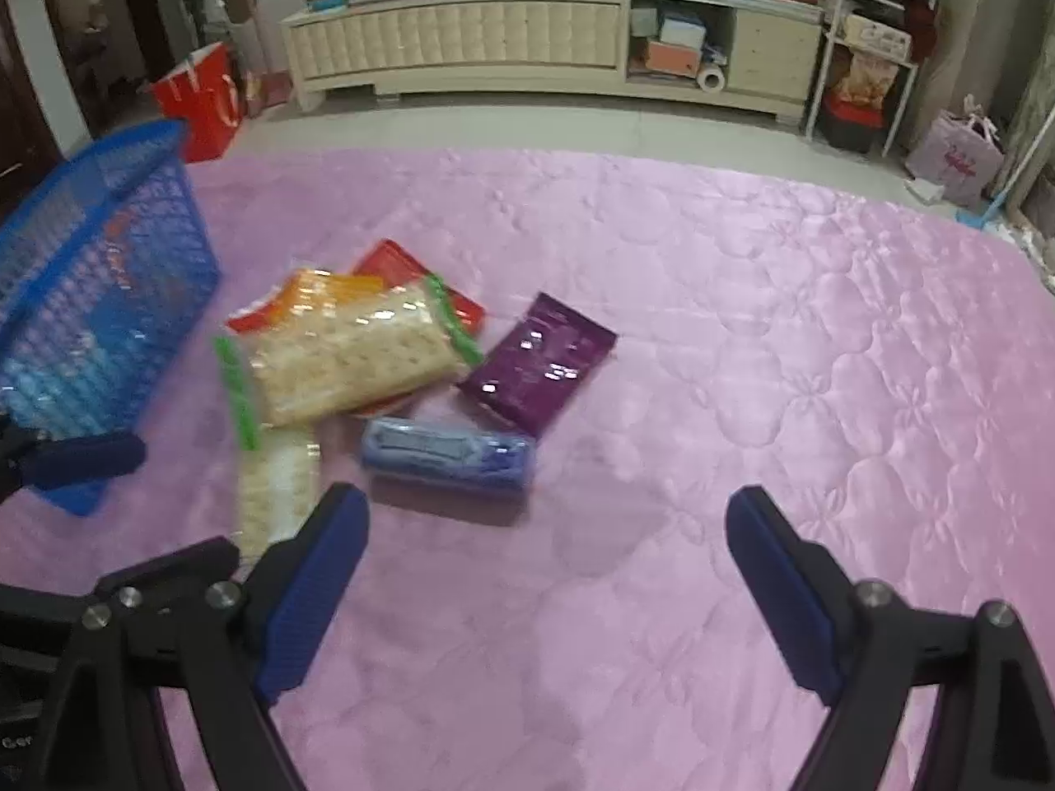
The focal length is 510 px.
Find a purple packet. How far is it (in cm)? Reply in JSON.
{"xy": [528, 377], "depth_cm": 24.8}
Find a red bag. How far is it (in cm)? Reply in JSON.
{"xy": [198, 91], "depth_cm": 115.2}
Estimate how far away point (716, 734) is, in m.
0.145
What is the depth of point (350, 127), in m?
1.367
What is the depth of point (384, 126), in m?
1.354
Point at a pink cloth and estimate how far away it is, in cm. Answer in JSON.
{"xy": [555, 682], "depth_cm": 16.6}
